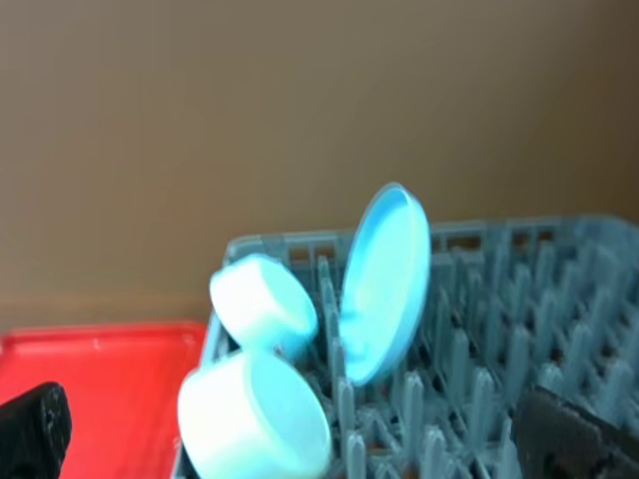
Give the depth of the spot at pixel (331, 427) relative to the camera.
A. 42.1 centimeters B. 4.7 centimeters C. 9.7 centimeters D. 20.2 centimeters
A
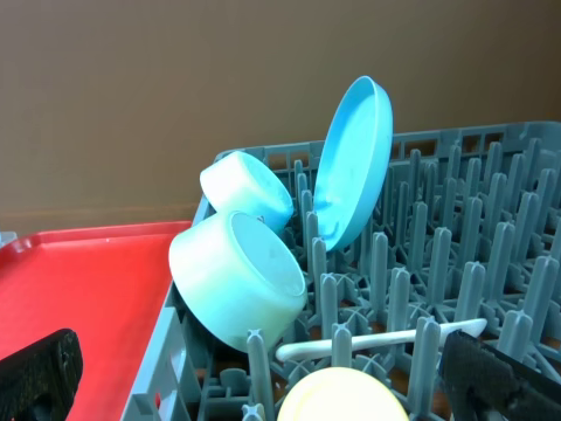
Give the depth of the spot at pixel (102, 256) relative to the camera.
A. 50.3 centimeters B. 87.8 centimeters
A
